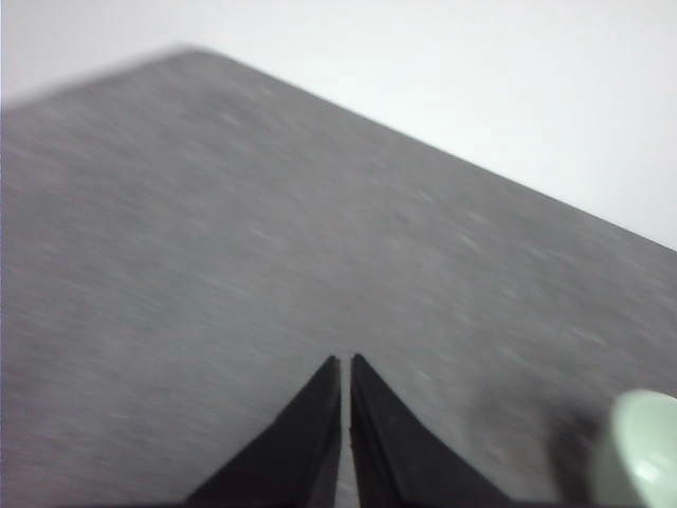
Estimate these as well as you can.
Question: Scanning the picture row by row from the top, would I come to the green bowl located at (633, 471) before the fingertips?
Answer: no

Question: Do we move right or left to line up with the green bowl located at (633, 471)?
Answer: right

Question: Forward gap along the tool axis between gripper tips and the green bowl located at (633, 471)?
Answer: 7 cm

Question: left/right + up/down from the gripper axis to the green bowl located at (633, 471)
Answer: 14 cm to the right; 11 cm down

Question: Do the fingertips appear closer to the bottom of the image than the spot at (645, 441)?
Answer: no

